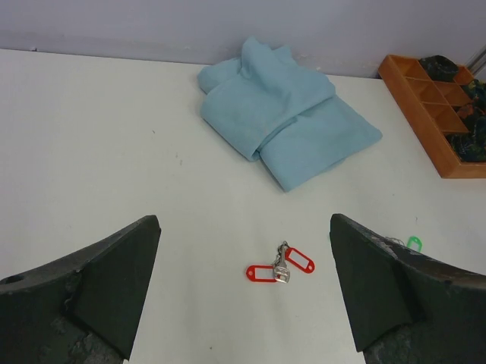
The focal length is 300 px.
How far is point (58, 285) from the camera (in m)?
0.069
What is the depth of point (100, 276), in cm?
8.9
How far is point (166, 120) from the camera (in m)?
0.508
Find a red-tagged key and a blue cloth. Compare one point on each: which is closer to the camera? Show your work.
Red-tagged key: pixel (302, 262), depth ~ 42.6 cm
Blue cloth: pixel (276, 109), depth ~ 50.0 cm
Comparison: 42.6 < 50.0
Answer: red-tagged key
